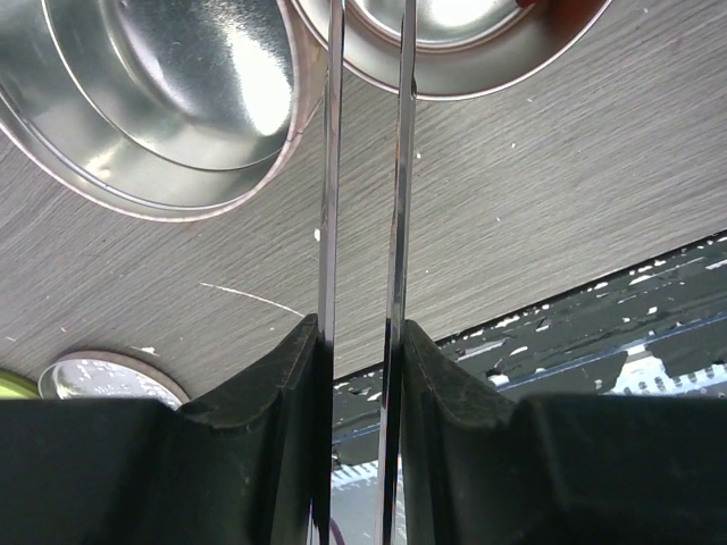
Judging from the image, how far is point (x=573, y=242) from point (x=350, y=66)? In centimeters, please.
17.5 cm
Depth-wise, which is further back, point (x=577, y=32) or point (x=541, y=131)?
point (x=541, y=131)
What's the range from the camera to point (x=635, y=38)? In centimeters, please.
19.8 cm
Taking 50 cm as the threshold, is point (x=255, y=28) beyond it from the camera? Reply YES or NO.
NO
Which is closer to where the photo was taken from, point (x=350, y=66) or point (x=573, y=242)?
point (x=350, y=66)
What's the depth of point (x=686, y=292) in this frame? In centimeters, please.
27.6 cm
